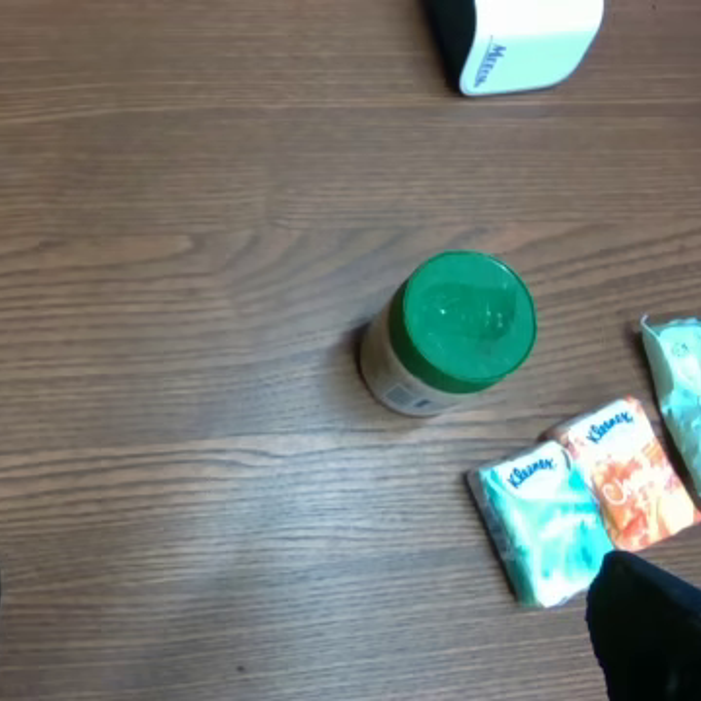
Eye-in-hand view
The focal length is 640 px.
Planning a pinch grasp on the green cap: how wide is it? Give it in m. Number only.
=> 0.069
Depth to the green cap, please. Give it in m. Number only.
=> 0.293
